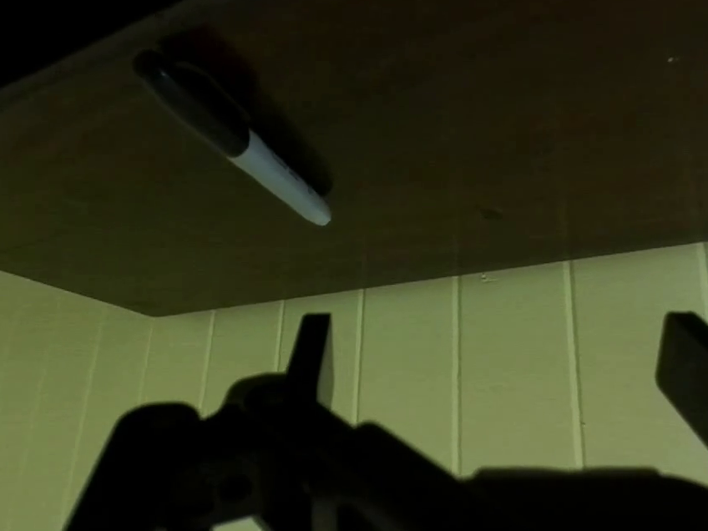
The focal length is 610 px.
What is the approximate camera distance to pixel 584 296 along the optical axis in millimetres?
382

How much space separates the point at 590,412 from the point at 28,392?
2.007 ft

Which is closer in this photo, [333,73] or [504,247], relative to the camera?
[333,73]

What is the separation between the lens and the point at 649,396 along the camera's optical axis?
346 mm

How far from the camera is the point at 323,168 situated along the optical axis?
0.970 ft

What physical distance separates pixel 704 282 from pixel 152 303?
1.411 ft

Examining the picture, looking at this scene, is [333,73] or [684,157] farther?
[684,157]

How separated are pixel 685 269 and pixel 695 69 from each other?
17.6 centimetres

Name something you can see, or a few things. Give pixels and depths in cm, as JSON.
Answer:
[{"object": "marker", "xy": [228, 137], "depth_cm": 24.2}, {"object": "ledge", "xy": [516, 113], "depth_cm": 24.2}]

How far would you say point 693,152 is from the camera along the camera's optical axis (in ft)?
0.85

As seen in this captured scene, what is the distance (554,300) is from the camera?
0.39m

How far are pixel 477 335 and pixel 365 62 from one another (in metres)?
0.24

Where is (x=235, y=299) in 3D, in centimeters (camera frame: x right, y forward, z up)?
(-10.0, 52.4, -2.9)

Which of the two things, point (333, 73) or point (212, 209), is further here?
point (212, 209)

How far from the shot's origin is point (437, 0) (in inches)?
7.42

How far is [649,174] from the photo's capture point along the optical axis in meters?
0.28

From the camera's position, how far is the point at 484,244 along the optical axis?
37.3 centimetres

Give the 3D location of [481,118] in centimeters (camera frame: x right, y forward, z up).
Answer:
(5.2, 24.7, 6.0)
